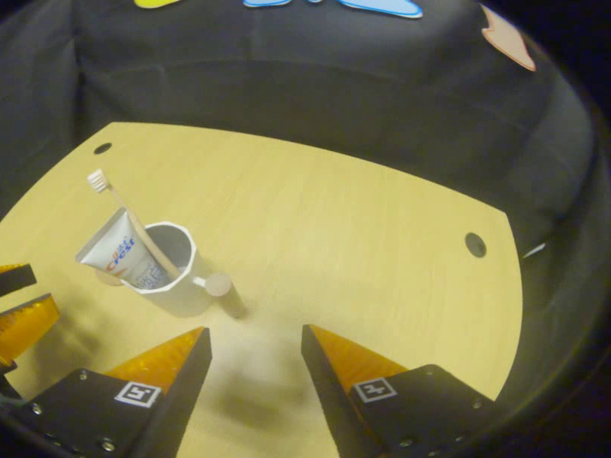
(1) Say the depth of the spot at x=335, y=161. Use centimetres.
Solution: The z-distance from the camera to the spot at x=335, y=161 is 45.0 cm.
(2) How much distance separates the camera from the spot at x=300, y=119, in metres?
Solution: Seen from the camera, the spot at x=300, y=119 lies at a depth of 0.467 m.
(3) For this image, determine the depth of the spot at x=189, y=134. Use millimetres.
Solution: The camera is separated from the spot at x=189, y=134 by 477 mm.
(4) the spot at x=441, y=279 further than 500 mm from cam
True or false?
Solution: False
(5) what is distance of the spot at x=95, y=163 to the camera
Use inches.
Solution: From the lens, the spot at x=95, y=163 is about 15.0 in away.
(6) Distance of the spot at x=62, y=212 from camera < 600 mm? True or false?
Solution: True
